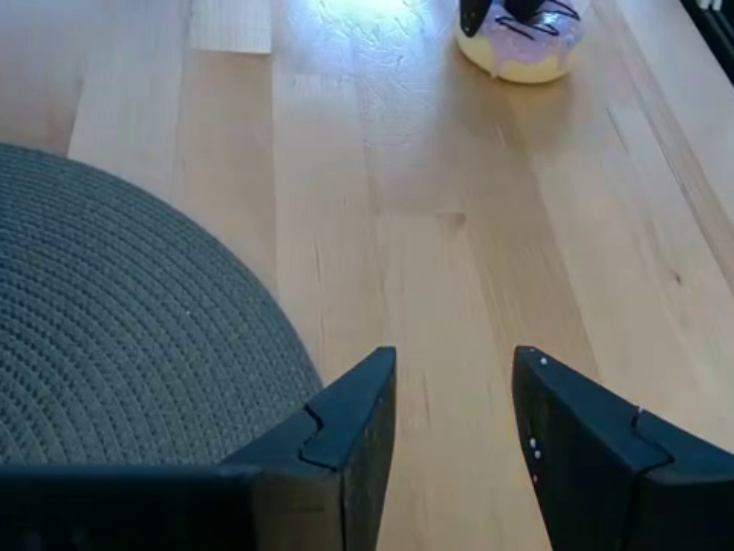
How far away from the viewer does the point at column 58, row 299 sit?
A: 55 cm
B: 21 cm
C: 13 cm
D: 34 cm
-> B
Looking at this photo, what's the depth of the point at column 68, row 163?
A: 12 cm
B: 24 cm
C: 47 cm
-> B
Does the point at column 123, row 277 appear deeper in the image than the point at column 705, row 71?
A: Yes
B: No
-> B
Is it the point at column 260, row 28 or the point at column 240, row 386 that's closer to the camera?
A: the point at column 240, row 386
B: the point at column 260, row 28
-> A
